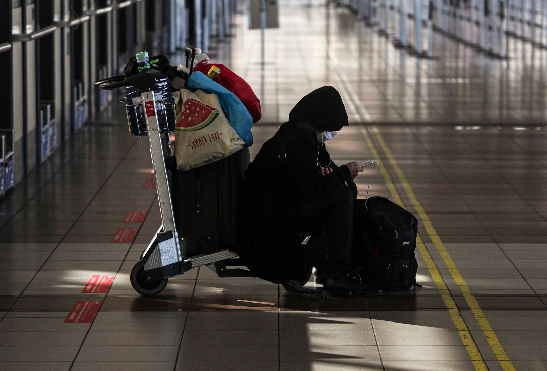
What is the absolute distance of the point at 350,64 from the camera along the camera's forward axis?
2102cm

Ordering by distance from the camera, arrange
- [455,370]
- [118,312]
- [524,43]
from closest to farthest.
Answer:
[455,370] → [118,312] → [524,43]

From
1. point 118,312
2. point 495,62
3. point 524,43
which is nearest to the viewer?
point 118,312

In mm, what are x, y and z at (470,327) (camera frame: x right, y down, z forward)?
(1015, 732, 5745)

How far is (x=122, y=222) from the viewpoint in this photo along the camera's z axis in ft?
27.2

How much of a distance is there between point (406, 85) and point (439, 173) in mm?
7522

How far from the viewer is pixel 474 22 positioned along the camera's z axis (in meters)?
29.3

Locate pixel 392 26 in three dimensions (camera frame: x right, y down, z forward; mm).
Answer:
(3012, -4018, 28319)

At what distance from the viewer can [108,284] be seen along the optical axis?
260 inches

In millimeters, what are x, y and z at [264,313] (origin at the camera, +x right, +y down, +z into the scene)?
(-47, 687, 5994)

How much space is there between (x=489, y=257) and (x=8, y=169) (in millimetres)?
4078

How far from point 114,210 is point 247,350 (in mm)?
3589

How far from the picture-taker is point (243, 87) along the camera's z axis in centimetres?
620

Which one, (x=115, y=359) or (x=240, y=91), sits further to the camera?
(x=240, y=91)

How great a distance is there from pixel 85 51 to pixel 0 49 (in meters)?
5.18

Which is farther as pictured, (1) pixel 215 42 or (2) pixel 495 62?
(1) pixel 215 42

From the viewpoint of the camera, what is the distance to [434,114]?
14.4 m

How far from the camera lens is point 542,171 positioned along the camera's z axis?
10.4 metres

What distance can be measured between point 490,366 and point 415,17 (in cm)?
2000

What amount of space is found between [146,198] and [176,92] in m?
3.06

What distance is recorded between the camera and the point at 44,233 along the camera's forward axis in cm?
788

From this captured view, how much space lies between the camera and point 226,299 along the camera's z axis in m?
6.28

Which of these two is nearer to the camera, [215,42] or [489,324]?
[489,324]
